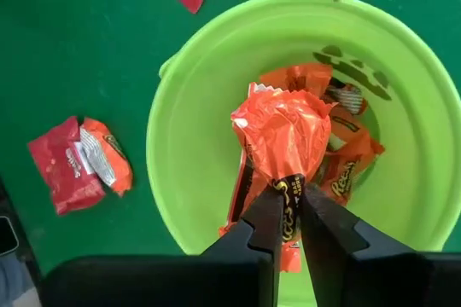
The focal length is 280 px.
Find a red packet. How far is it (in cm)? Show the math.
Location: (67, 173)
Endpoints: (51, 129), (81, 208)
Size in pixels = √((81 − 51)² + (208 − 129)²) = 85 px
True size ≈ 9.2 cm
Distance from the camera = focal length × true size ÷ size in pixels = 280 × 9.2 ÷ 85 = 30.3 cm
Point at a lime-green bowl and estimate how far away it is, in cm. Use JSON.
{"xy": [270, 34], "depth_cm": 14.5}
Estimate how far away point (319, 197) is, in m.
0.092
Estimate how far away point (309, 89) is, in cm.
17.2
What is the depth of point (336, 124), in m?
0.189
